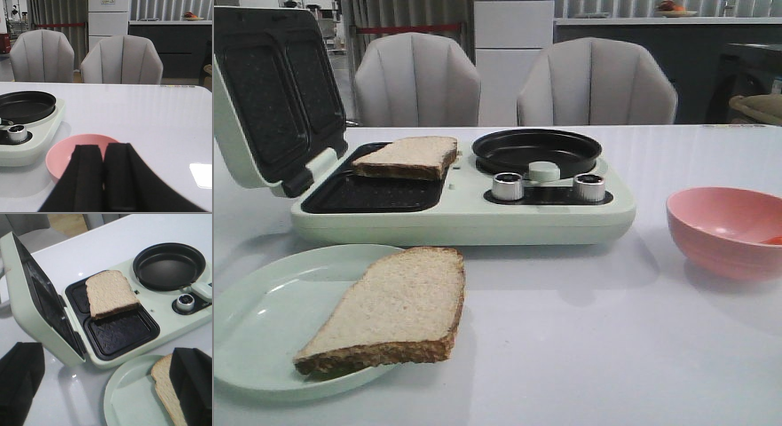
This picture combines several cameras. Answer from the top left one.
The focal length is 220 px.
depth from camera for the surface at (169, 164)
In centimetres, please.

~42.9 centimetres

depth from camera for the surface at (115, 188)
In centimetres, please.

~8.2 centimetres

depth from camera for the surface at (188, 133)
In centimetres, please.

~53.9 centimetres

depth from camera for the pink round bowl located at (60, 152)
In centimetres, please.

~37.4 centimetres

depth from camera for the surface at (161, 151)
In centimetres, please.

~47.1 centimetres

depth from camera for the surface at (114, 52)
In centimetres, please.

~134.9 centimetres

